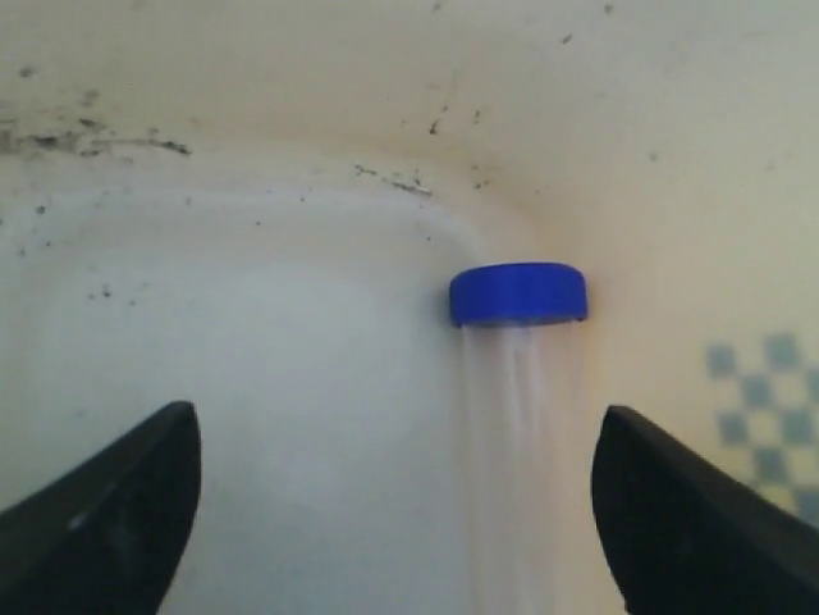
Q1. How long would the blue cap be if I held it up to a ruler, in meters?
A1. around 0.033 m

Q2. Any idea how wide the blue cap is, in meters?
A2. 0.016 m or so.

